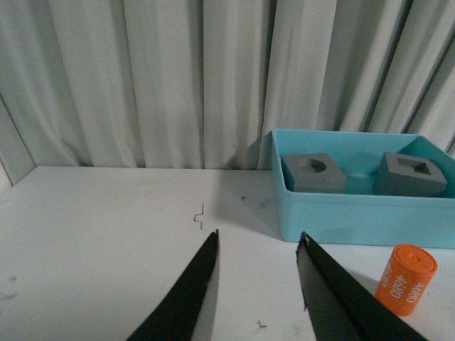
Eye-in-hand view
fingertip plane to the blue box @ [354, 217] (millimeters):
254
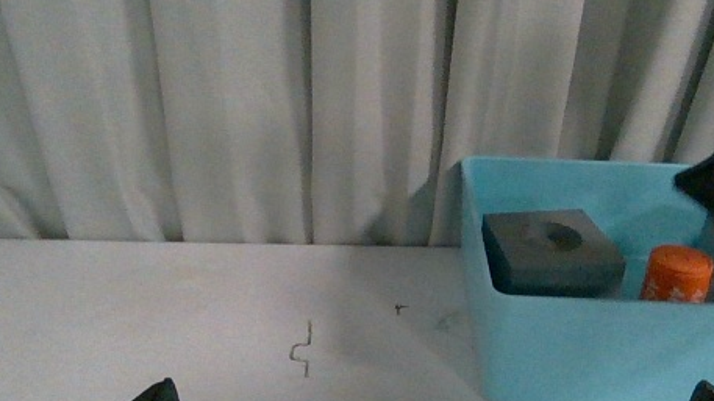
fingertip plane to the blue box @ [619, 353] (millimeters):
255
